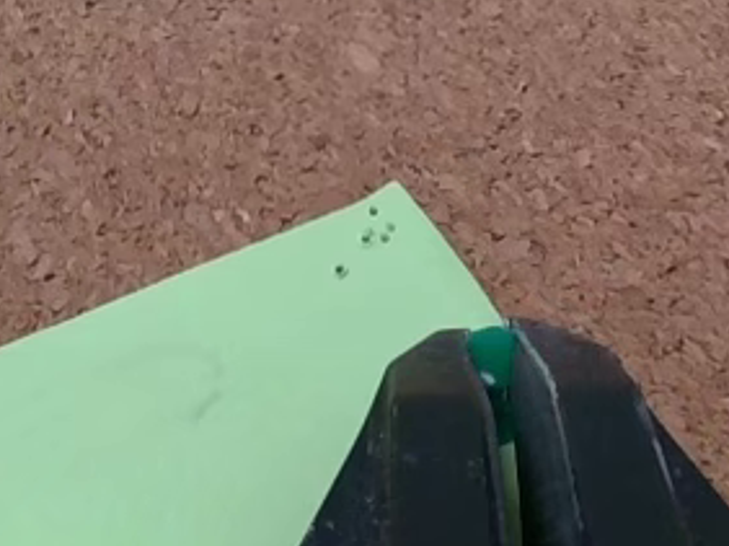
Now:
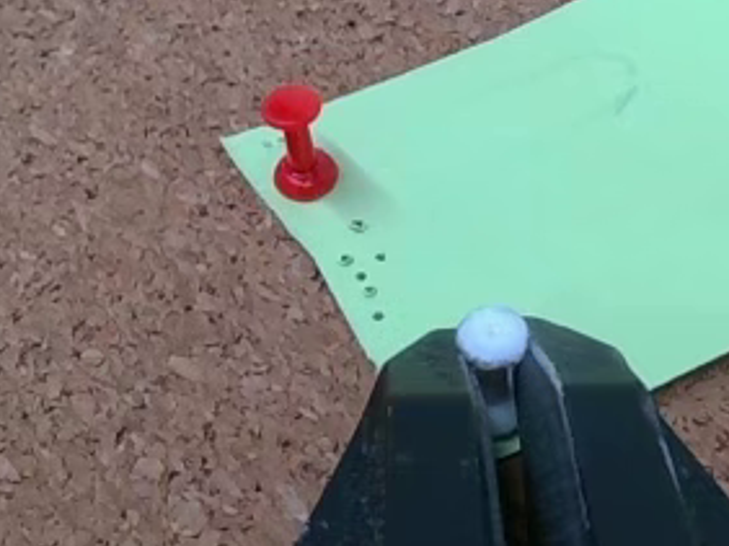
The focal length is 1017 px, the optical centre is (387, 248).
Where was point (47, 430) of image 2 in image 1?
out of view
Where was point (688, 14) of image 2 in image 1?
[309, 266]
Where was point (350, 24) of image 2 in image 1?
out of view
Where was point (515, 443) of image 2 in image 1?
on the gripper
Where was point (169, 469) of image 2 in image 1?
out of view
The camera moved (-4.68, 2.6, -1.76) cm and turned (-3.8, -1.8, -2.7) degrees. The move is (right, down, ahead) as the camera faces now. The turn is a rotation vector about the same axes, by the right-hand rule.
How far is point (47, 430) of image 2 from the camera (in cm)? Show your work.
Same point in image 1: out of view, so can't triangulate
Depth by eye ≈ 10.7 cm
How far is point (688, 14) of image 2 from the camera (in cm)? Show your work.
Same point in image 1: (309, 266)
Lens distortion: small
Without the rotation = (309, 266) rotated by (3.8, 1.8, 2.7) degrees = (342, 196)
Disparity in x = 342 - 688 = -346 px
Pixels from centre = 342 - 387 = -45 px
Depth = (focal length × move right - pixels from centre × move ahead) / disparity = (1017 × (-4.68) - (-45) × (-1.76)) / (-346) = (-4759.56 - 79.2) / (-346) = -4838.76 / (-346) = 14.0 cm
